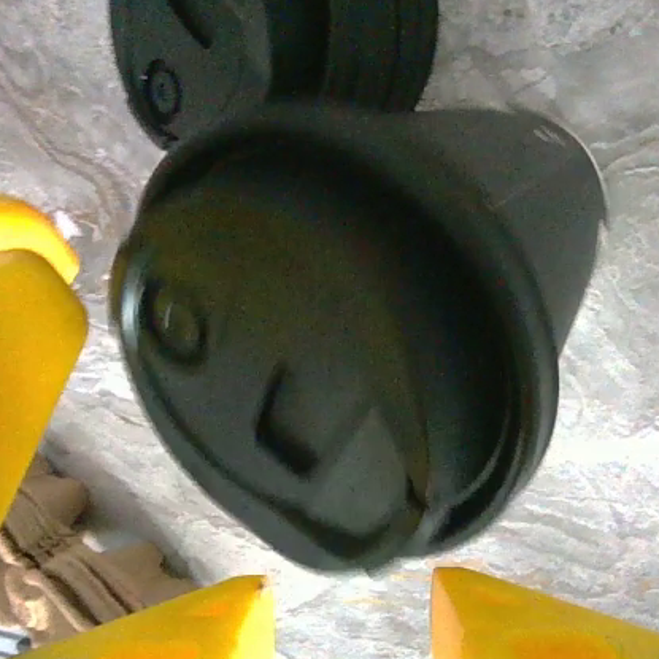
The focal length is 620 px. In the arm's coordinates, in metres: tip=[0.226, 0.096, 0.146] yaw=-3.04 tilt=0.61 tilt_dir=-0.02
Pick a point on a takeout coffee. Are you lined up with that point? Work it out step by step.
Takeout coffee: at (327, 334)
Where the gripper would land if lowered straight down: (592, 345)
Error right in the image ≈ -0.013 m
Error up in the image ≈ 0.036 m
Image right, in the arm's axes = (cos(yaw), sin(yaw)) = (cos(-3.04), sin(-3.04)) = (-0.995, -0.101)
Image up, in the arm's axes = (-sin(yaw), cos(yaw)) = (0.101, -0.995)
Move = error right × image right + error up × image up = -0.013 × (-0.995, -0.101) + 0.036 × (0.101, -0.995) = (0.017, -0.035) m
New position = tip + move = (0.226, 0.096) + (0.017, -0.035) = (0.243, 0.061) m
Distance to move = √(0.017² + (-0.035)²) = 0.039 m
Lined up (within 0.02 m)? 0.039 ≥ 0.02, so no
